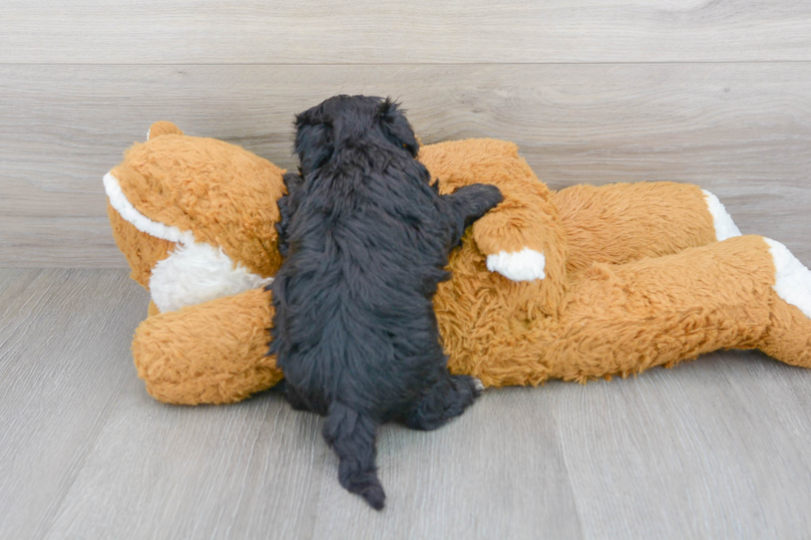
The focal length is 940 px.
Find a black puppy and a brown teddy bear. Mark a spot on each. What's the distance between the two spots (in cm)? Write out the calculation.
Black puppy: at (367, 281), depth ≈ 70.4 cm
Brown teddy bear: at (493, 295), depth ≈ 77.8 cm
Offset across the image ≈ 10.0 cm
Depth offset = 77.8 - 70.4 = 7.4 cm
Total distance = √(offset across the image² + depth offset²) = √(10.0² + 7.4²) = 12.4 cm
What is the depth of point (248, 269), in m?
0.799
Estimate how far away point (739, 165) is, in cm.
95.6
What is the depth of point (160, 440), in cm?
74.0
